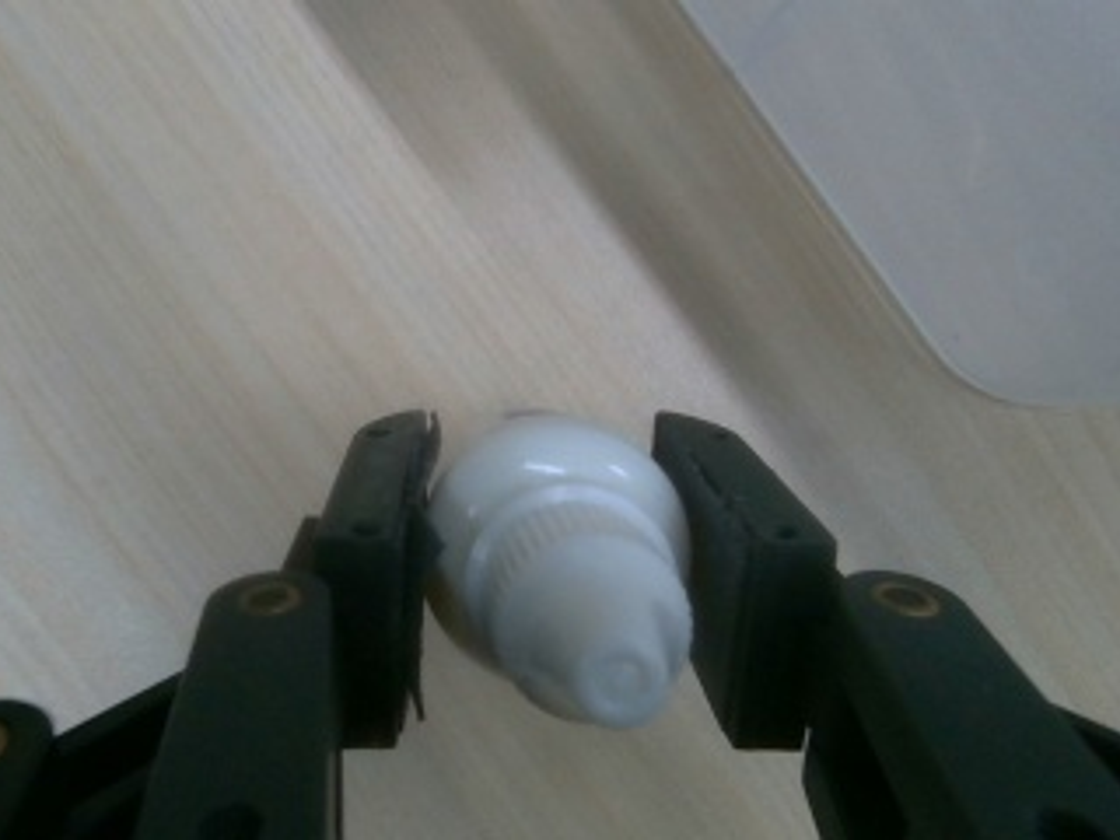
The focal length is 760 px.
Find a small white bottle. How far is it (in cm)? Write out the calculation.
Position in the image: (554, 509)
Opposite edges: (435, 570), (684, 570)
Apparent size = 684 - 435 = 249 px
True size: about 2.6 cm
Distance = focal length * true size / apparent size = 760 * 2.6 / 249 = 7.9 cm
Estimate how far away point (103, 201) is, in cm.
13.7
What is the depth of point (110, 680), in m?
0.140
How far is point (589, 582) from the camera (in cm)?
7.0
